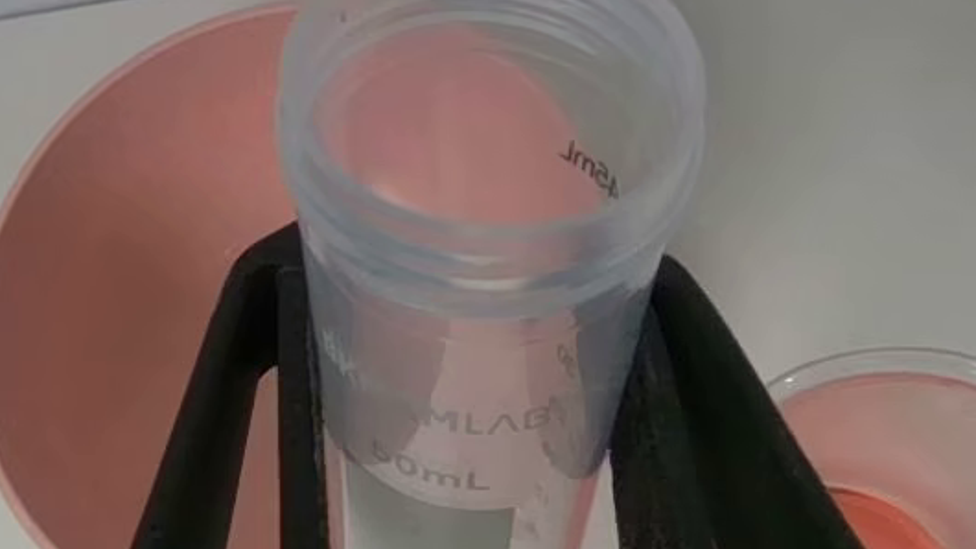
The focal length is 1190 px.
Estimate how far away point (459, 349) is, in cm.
10.1
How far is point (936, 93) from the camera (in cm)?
32.4
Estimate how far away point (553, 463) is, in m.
0.115
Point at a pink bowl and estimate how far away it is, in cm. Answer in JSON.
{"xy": [146, 194], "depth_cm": 31.4}
